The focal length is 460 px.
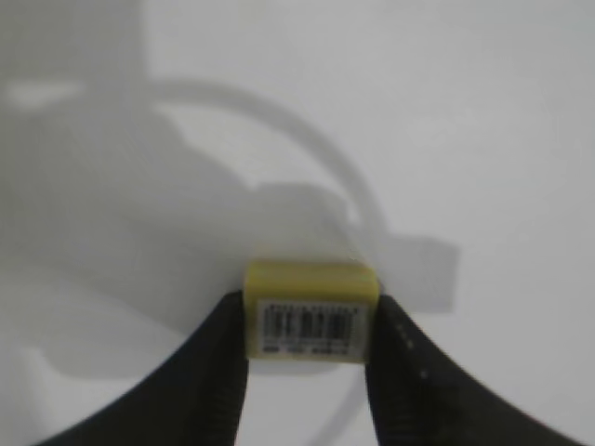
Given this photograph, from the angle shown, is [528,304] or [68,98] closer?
[68,98]

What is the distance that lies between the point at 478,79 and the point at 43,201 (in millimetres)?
103

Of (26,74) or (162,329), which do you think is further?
(162,329)

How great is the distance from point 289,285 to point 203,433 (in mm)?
43

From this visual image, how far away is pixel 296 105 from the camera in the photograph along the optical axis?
0.10 metres

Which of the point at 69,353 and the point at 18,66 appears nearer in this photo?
the point at 18,66

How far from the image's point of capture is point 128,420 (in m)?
0.07

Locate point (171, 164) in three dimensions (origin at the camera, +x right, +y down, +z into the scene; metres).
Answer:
(-0.029, -0.010, 0.106)

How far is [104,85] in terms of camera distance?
0.327ft

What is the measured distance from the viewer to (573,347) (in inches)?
5.00

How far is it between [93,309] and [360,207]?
0.240ft

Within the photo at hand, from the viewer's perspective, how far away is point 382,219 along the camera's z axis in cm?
11.2

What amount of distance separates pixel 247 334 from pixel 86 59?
0.07 m

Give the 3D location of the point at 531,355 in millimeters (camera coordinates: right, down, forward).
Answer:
(64, 41, 127)

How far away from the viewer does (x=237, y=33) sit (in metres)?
0.10

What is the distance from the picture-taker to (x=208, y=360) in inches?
3.35

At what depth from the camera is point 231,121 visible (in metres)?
0.10

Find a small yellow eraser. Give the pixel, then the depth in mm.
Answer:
[310,308], 108 mm
